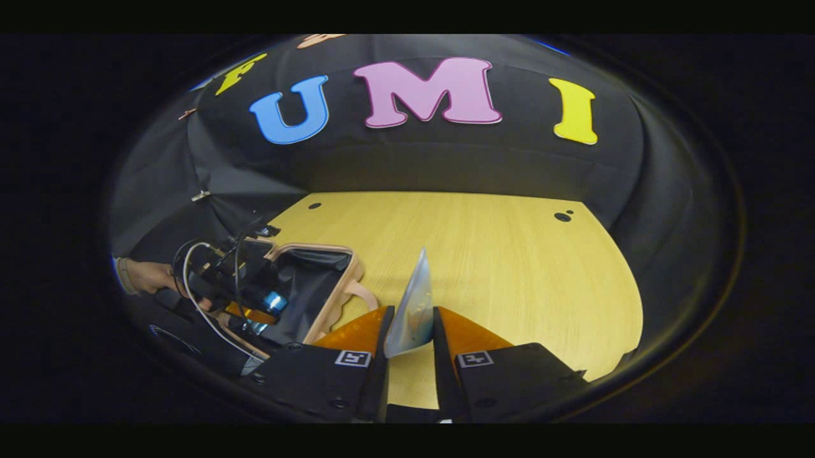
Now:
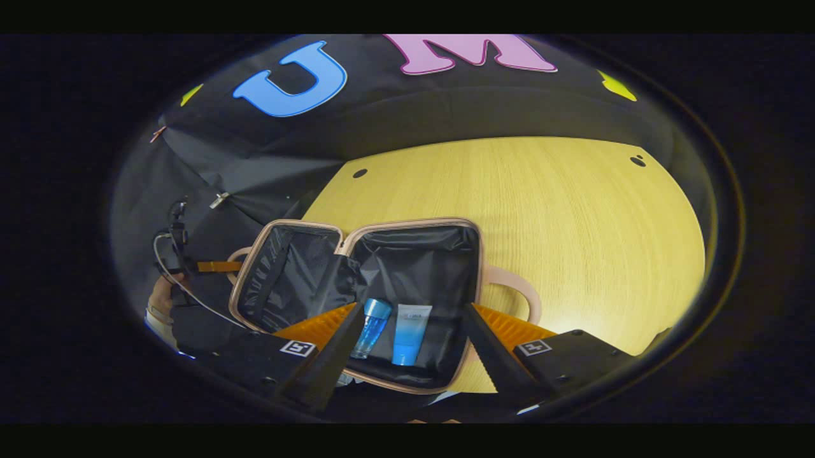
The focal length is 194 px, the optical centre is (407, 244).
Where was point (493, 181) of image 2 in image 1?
[403, 227]
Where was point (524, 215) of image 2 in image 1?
[412, 255]
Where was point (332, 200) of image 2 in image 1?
[285, 223]
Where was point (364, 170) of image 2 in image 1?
[318, 204]
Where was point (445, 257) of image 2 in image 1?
[335, 275]
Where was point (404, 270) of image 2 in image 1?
[308, 279]
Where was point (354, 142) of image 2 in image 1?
[318, 179]
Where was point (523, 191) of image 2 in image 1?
[423, 237]
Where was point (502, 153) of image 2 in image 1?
[427, 205]
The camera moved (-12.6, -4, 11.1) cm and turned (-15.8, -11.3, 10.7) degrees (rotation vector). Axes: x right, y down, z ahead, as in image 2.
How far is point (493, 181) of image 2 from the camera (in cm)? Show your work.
Match in image 1: (403, 227)
Lens distortion: too large to triangulate
Depth: about 38.0 cm
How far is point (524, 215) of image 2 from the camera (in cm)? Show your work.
Match in image 1: (412, 255)
Lens distortion: too large to triangulate
Depth: about 30.5 cm
